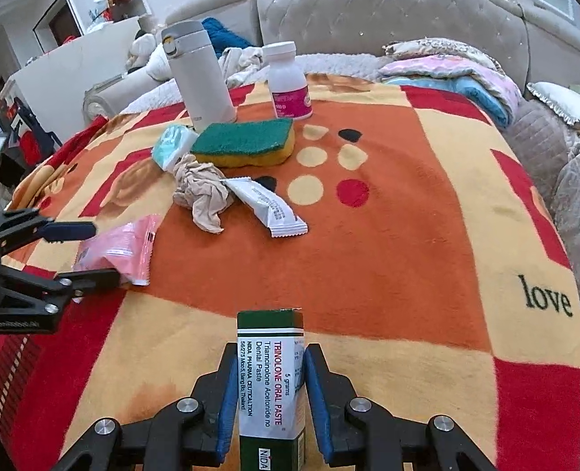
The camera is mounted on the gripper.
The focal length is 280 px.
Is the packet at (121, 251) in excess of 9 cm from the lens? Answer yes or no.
yes
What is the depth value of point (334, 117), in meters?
Roughly 0.330 m.
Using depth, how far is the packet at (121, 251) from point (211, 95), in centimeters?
Roughly 25.3 cm in a straight line.
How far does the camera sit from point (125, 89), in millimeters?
1358 mm, roughly.
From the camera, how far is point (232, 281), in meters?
0.177 m, roughly.
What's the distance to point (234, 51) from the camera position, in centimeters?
Depth: 112.4 cm.
